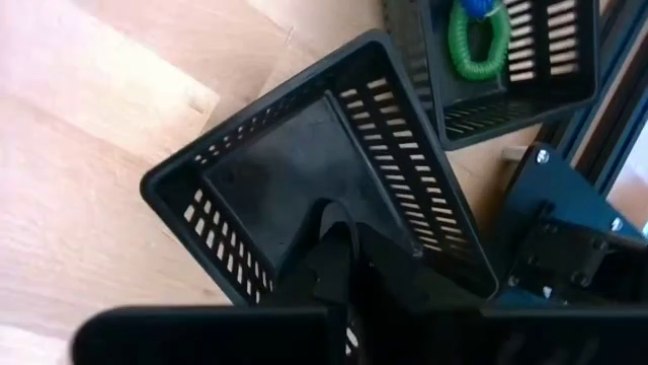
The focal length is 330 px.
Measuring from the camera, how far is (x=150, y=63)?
15.3 cm

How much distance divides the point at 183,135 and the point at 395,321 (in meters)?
0.138

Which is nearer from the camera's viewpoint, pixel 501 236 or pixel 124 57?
pixel 124 57

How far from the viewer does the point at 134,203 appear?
160mm

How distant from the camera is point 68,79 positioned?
0.143 m

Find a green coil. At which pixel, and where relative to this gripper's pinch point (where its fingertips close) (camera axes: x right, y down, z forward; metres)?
(476, 46), offset (0.089, -0.105, 0.101)

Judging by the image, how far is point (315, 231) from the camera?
193mm

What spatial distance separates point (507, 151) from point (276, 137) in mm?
168

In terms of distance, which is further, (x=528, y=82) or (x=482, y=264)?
(x=528, y=82)

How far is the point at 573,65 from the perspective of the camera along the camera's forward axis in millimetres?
188

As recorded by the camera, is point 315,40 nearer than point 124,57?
No

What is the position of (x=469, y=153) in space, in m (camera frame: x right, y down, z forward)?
(0.102, -0.019, 0.229)

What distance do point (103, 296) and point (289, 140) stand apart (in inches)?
4.77

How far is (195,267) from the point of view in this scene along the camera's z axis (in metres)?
0.174

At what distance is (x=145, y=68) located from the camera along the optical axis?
153 mm

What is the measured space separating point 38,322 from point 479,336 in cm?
19.6

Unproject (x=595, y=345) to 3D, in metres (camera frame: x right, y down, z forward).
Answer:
(0.029, 0.017, 0.034)

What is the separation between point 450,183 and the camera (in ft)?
0.518
